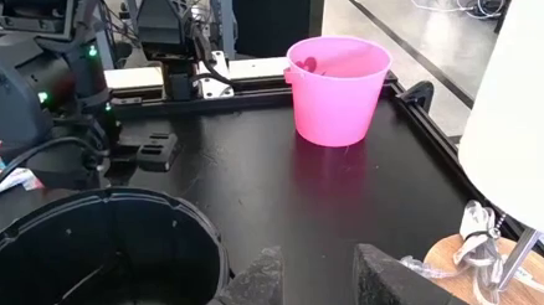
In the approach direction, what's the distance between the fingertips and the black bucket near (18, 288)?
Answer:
16.2 centimeters
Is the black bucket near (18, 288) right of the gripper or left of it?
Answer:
left
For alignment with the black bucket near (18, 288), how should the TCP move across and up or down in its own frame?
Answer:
20.5 centimeters to the left, 11.1 centimeters down
